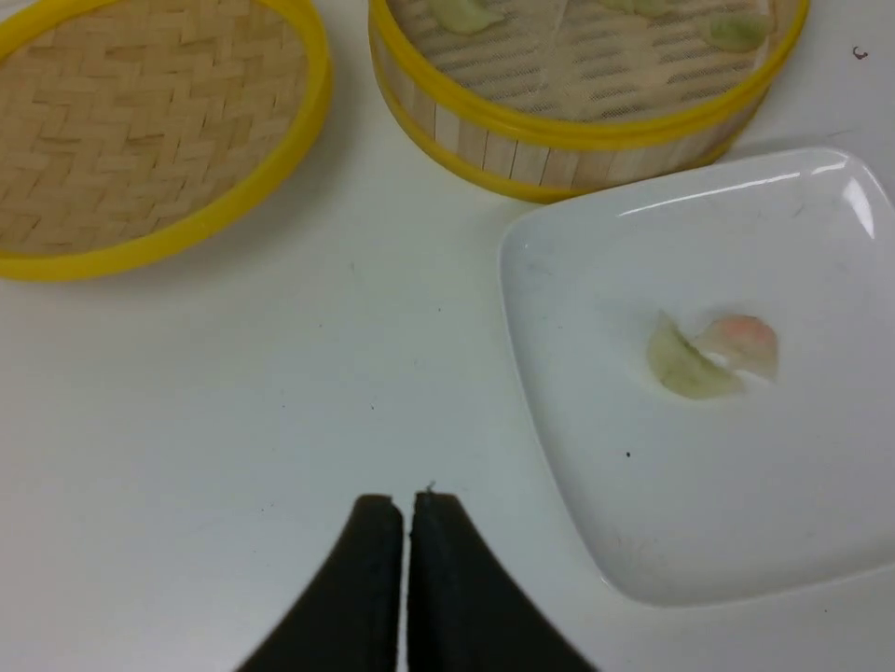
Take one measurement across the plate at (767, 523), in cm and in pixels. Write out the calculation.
Physical size ≈ 23.6 cm
Edges: (698, 169), (802, 586)
Size in the image = √((802 − 698)² + (586 − 169)²) = 430 px
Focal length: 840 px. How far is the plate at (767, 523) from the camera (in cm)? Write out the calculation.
Distance = focal length × physical size / size in the image = 840 × 23.6 / 430 = 46.1 cm
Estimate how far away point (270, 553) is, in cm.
43.8
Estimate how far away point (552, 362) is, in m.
0.47
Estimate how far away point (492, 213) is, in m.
0.51
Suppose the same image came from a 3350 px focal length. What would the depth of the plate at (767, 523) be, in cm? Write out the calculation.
Distance = focal length × physical size / size in the image = 3350 × 23.6 / 430 = 183.9 cm
